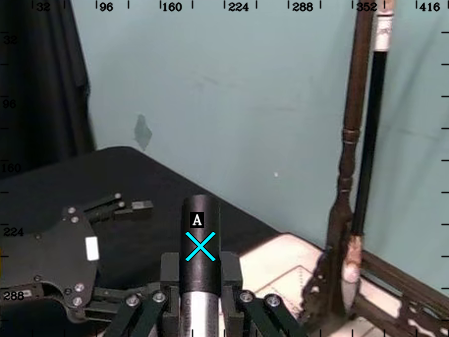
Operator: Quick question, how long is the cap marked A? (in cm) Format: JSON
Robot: {"answer_cm": 4.0}
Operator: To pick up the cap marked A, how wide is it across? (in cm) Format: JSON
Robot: {"answer_cm": 1.6}
